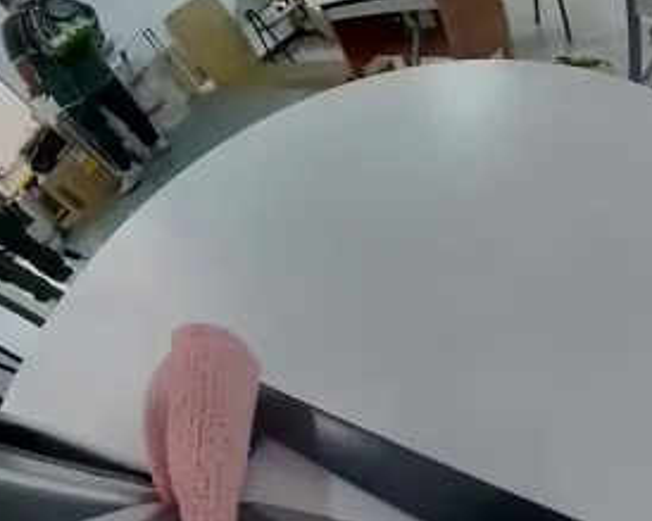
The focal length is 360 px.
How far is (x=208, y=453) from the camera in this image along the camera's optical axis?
79mm

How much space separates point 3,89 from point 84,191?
1549 mm

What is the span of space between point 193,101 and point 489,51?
2.83 m

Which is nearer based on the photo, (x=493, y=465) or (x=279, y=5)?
(x=493, y=465)

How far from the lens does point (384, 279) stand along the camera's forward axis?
14.9 cm

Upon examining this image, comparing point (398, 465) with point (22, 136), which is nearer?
point (398, 465)

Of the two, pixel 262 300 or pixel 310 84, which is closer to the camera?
pixel 262 300

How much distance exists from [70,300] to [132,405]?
0.17m

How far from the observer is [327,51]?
3.31 meters

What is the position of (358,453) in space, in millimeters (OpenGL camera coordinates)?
(12, -54, -97)

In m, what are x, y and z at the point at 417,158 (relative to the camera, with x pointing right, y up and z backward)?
(0.047, 0.052, -0.190)

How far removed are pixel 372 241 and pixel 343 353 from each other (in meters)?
0.06

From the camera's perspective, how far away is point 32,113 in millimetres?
2611

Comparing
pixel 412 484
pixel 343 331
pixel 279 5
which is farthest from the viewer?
pixel 279 5

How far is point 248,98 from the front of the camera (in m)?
2.55

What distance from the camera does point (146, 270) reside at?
233 millimetres

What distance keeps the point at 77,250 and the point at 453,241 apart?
9.187ft

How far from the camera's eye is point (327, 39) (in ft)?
11.70

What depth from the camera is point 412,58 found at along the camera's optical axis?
154.3 cm

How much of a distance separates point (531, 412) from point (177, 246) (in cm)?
21.7

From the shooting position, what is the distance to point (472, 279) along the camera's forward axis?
135mm

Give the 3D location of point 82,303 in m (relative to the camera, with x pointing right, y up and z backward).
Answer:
(-0.199, -0.030, -0.248)

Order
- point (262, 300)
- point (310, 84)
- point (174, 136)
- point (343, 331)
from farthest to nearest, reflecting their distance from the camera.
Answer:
point (174, 136) > point (310, 84) > point (262, 300) > point (343, 331)
